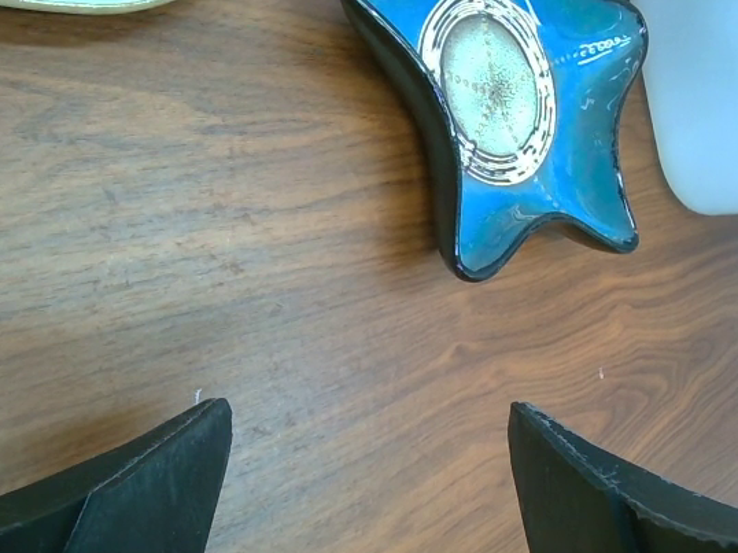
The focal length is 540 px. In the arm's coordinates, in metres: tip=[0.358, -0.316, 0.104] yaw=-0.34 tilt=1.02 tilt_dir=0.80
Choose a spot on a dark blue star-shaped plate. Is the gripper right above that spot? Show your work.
Dark blue star-shaped plate: at (513, 80)
Spot straight below the gripper: (254, 391)
Error right in the picture ≈ 0.142 m
Error up in the picture ≈ 0.169 m
Picture right, in the arm's axes = (cos(yaw), sin(yaw)) = (cos(-0.34), sin(-0.34)) = (0.943, -0.333)
Picture up, in the arm's axes = (-sin(yaw), cos(yaw)) = (0.333, 0.943)
Move = error right × picture right + error up × picture up = 0.142 × (0.943, -0.333) + 0.169 × (0.333, 0.943) = (0.190, 0.112) m
Goal = tip + move = (0.358, -0.316) + (0.190, 0.112) = (0.548, -0.204) m
Length of the move = √(0.190² + 0.112²) = 0.221 m
Lined up (within 0.02 m)? 0.221 ≥ 0.02, so no
